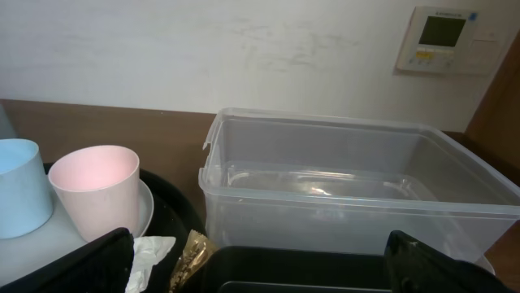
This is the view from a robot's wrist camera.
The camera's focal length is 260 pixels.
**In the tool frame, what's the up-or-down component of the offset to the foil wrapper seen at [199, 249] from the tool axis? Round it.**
0.14 meters down

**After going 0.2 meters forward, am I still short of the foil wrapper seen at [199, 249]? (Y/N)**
N

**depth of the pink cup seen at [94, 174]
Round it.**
~0.30 meters

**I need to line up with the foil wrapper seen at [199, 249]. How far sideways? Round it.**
0.06 meters left

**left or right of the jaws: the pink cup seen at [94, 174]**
Left

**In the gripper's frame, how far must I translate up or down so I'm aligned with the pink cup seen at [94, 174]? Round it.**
0.08 meters down

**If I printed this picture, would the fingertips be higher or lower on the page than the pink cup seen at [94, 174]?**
Lower

